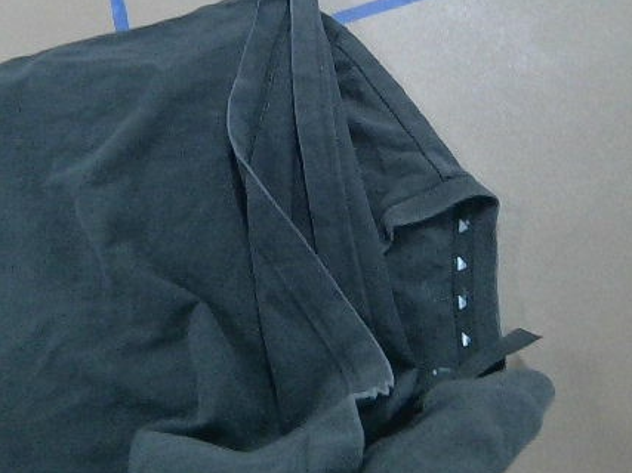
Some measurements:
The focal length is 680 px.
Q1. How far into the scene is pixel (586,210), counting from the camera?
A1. 0.364 m.

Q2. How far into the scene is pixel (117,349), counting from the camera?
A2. 0.369 m.

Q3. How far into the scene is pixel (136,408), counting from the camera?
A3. 0.357 m.

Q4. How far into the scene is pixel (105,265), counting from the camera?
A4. 0.384 m.

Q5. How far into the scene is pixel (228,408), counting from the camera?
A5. 0.348 m.

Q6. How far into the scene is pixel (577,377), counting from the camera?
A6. 0.338 m.

